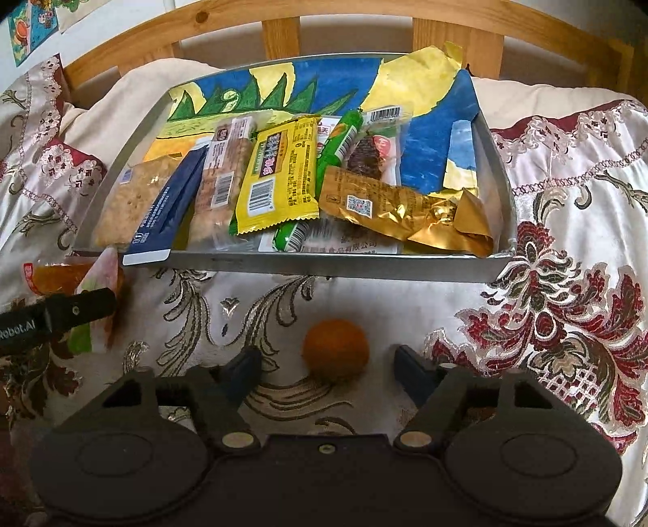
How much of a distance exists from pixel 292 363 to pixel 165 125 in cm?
32.9

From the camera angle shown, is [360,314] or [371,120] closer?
[360,314]

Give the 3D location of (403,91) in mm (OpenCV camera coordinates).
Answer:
(75, -187, 253)

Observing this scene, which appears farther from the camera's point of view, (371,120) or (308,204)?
(371,120)

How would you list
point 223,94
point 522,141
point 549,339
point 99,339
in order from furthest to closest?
point 223,94 > point 522,141 > point 99,339 > point 549,339

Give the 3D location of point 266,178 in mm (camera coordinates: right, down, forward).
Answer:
(-39, -64, 182)

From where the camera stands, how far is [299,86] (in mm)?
277

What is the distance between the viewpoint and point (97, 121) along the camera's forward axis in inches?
10.58

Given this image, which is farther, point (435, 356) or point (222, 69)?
point (222, 69)

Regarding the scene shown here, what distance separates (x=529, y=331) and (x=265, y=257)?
0.157 metres

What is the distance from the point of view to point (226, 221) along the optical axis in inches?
7.09

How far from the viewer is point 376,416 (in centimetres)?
13.4

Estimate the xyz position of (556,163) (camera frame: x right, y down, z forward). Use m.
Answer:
(0.188, -0.096, 0.183)

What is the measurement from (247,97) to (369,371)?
305mm

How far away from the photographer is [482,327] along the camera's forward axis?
0.152 metres

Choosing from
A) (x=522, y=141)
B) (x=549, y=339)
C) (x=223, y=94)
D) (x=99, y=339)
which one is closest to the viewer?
(x=549, y=339)

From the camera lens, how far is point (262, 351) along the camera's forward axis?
0.164 meters

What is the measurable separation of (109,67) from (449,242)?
1.802 ft

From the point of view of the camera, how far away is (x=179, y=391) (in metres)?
0.077

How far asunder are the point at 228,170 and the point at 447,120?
0.594 ft

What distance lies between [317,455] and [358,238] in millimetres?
138

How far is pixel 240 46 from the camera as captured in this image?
300 millimetres

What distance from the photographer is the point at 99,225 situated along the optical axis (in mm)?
227
